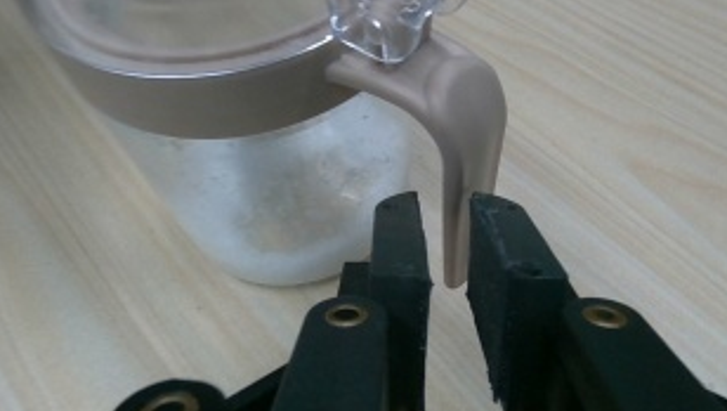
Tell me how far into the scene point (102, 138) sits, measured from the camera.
approx. 8.0 inches
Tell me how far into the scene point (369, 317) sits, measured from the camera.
approx. 2.7 inches
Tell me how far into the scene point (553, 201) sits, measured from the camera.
approx. 6.9 inches
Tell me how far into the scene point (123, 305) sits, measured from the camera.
approx. 6.5 inches
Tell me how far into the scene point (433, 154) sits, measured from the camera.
approx. 7.5 inches
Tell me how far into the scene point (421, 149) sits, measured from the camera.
approx. 7.6 inches
